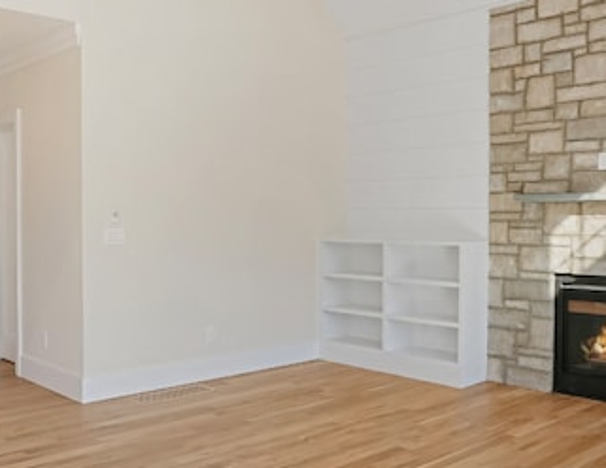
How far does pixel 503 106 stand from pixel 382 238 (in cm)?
160

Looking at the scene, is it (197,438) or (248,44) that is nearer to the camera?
(197,438)

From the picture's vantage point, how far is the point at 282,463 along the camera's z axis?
3741 millimetres

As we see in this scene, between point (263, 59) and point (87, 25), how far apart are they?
168 cm

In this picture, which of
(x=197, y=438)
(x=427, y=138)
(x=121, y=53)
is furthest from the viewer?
(x=427, y=138)

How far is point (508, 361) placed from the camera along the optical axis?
18.5 feet

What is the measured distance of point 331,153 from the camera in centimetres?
670

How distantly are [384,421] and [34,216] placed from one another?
3.08m

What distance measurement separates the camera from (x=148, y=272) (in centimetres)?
531

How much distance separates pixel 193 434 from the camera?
4.22 meters

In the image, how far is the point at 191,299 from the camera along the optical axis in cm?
559

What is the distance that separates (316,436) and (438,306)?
2.31 meters

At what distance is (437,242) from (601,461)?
2.33m

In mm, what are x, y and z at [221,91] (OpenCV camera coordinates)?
(-669, -1177, 5771)

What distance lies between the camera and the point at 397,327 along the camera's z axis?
20.4 feet

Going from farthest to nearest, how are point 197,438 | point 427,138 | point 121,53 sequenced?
1. point 427,138
2. point 121,53
3. point 197,438

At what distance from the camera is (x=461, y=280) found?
5560 millimetres

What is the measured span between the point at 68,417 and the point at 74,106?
2.13m

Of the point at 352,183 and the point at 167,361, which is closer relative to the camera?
the point at 167,361

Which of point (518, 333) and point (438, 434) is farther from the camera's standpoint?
point (518, 333)

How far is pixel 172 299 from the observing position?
5.47m

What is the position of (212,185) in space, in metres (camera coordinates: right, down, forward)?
(-0.74, -0.39, 5.71)

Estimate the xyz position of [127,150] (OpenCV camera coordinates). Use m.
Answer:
(-1.29, -0.62, 5.16)
